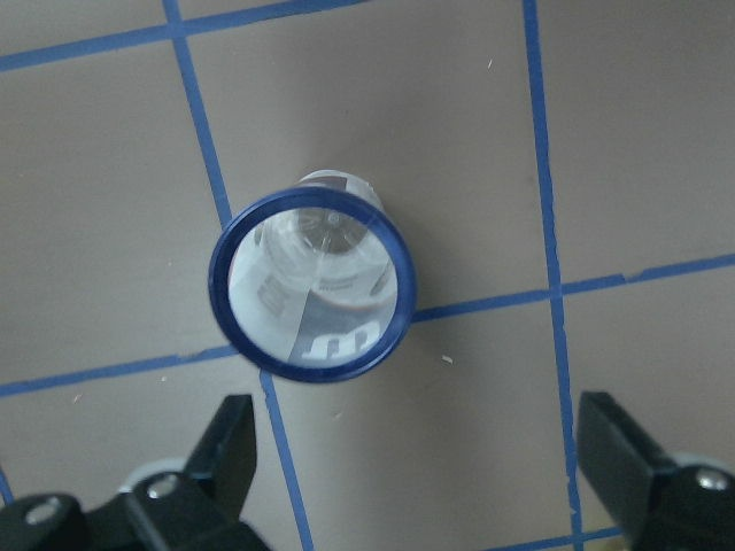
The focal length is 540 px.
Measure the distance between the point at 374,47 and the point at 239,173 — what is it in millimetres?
132

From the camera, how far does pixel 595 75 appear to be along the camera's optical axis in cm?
38.7

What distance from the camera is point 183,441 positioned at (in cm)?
44.5

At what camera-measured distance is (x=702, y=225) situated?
1.369 ft

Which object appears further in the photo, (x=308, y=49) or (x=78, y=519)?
(x=308, y=49)

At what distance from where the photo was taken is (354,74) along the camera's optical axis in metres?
0.380

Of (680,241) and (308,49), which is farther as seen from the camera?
(680,241)

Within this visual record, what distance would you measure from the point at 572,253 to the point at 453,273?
3.71 inches

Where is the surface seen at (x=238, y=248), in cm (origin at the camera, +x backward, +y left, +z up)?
(-19.9, 5.1, 0.9)

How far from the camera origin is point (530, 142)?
0.397 m

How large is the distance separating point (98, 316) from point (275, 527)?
234mm

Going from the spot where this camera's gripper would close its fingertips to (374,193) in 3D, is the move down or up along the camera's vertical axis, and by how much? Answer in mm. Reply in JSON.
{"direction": "up", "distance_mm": 98}

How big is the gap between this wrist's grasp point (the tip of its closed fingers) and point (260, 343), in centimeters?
7.5

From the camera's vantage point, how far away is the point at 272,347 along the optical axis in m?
0.209

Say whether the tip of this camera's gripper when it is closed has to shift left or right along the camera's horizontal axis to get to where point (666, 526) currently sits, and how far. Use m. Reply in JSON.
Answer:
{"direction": "right", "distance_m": 0.032}

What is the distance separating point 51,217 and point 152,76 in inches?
5.10

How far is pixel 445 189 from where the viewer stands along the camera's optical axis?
403 mm

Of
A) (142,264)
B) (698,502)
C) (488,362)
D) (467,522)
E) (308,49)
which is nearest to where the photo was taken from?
(698,502)

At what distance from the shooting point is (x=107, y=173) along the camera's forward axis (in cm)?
39.0

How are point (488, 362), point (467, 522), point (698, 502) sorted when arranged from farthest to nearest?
1. point (467, 522)
2. point (488, 362)
3. point (698, 502)

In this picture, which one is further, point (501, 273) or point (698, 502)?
point (501, 273)

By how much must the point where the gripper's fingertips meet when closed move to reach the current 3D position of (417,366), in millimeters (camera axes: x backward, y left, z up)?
(-277, -21, -37)

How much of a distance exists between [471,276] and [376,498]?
212mm

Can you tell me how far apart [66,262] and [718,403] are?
0.541 meters

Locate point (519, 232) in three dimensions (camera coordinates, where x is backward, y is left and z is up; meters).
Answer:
(-0.413, -0.109, 0.032)

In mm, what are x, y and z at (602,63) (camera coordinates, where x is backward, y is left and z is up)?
(-385, -162, 151)

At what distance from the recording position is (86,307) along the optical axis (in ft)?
1.357
